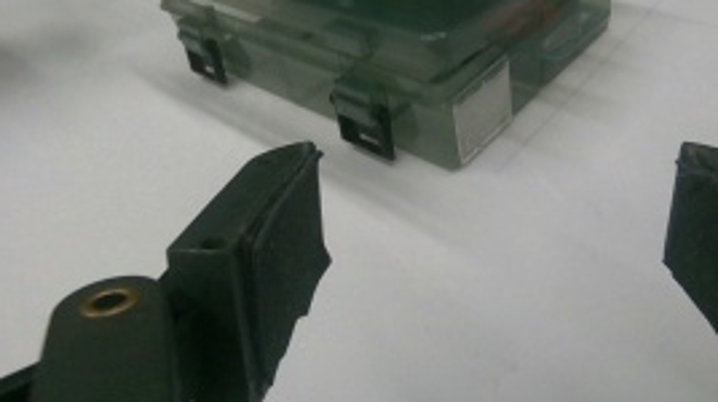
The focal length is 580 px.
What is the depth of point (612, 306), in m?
0.171
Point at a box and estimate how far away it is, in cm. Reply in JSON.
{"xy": [306, 22], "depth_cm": 22.3}
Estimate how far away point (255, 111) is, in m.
0.277
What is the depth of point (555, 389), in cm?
15.5
